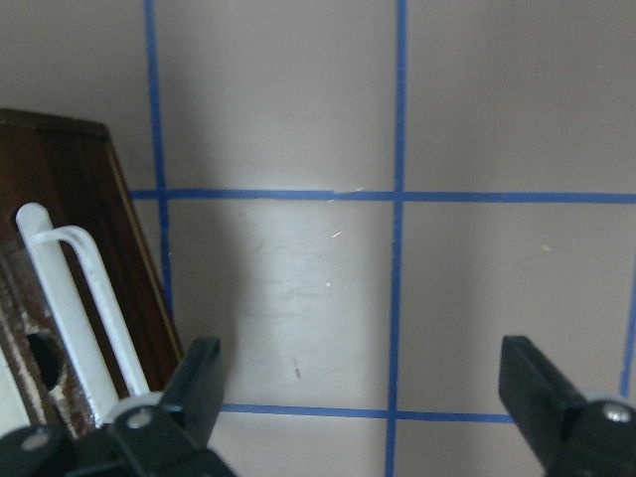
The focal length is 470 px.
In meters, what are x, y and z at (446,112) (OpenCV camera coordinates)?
(0.115, -0.118, 0.441)

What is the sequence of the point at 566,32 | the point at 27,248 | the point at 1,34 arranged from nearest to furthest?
the point at 27,248
the point at 566,32
the point at 1,34

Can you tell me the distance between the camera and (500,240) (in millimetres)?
459

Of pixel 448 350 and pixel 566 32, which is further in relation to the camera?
pixel 448 350

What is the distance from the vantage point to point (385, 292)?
1.560 ft

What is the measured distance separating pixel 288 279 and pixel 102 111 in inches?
9.78

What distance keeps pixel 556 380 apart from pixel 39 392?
29.8 cm

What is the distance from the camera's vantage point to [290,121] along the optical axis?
45.0cm

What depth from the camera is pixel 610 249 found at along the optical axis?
0.454 m

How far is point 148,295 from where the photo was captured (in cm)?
45.6

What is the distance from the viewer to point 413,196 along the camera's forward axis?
456mm

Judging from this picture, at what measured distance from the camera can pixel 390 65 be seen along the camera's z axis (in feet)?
1.431

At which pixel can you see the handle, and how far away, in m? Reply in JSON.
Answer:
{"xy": [108, 295], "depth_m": 0.325}

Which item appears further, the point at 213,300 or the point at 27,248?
the point at 213,300

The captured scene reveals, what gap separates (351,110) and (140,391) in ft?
0.992

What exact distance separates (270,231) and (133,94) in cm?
18.8

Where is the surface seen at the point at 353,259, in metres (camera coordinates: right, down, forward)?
(0.028, 0.023, 0.471)

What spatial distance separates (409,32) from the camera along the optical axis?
43.0 centimetres
